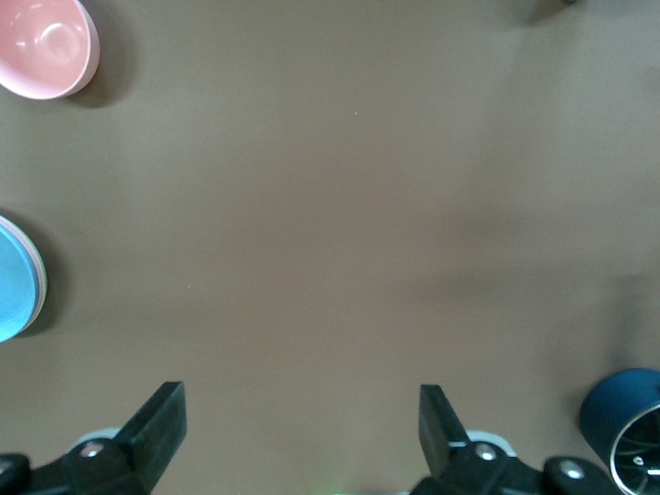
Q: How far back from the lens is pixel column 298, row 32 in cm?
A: 49.6 cm
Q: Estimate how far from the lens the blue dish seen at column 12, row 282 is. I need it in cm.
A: 56.6 cm
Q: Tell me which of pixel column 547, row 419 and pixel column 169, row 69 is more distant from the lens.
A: pixel column 547, row 419
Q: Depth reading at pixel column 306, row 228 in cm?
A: 55.5 cm
